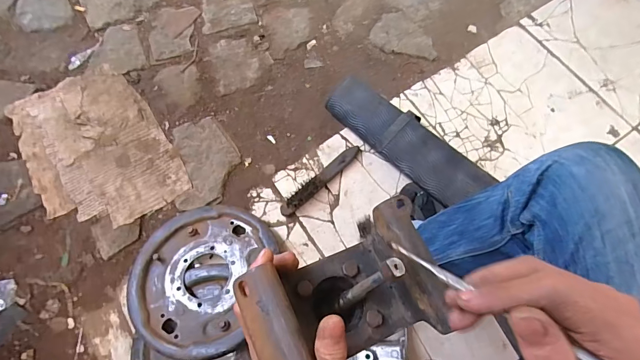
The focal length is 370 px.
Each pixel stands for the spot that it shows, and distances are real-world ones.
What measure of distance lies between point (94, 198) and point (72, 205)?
0.05 meters

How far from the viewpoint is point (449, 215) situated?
596mm

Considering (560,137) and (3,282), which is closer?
(3,282)

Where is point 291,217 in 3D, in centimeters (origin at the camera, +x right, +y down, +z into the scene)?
(-6.5, 8.6, 83.9)

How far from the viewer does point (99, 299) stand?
77.3 centimetres

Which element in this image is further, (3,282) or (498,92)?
(498,92)

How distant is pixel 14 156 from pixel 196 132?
412 mm

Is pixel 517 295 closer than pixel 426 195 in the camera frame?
Yes

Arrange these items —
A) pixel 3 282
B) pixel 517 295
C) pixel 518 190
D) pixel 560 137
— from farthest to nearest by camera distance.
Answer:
pixel 560 137, pixel 3 282, pixel 518 190, pixel 517 295

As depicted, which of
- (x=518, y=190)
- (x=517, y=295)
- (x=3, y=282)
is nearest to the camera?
(x=517, y=295)

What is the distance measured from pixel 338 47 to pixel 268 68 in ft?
0.64

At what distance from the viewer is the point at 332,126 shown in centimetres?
91.2

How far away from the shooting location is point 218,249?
776mm

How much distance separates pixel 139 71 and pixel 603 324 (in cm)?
103.5

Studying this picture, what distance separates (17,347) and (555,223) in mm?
949

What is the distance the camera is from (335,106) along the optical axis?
86.7 cm

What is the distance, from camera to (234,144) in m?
0.89

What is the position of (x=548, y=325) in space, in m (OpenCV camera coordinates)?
(0.108, 0.069, 0.175)

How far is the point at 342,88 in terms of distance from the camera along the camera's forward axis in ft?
2.81

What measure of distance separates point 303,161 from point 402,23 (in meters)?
0.47

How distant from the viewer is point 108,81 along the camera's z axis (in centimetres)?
92.9

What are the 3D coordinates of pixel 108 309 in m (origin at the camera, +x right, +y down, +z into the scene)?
(-0.436, 0.269, 0.767)

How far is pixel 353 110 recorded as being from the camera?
0.84m
